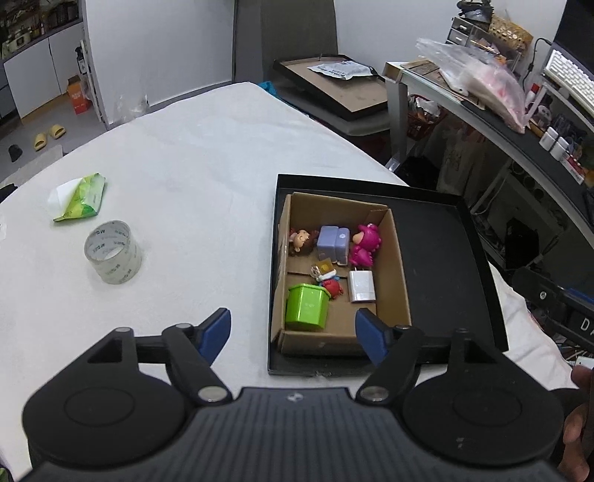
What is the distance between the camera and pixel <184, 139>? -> It's about 56.8 centimetres away.
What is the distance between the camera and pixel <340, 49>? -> It's about 94.4 centimetres away.
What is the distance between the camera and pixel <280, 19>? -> It's about 71.4 centimetres away.
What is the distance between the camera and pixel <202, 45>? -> It's about 125.6 centimetres away.
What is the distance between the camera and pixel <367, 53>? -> It's about 87.4 centimetres away.
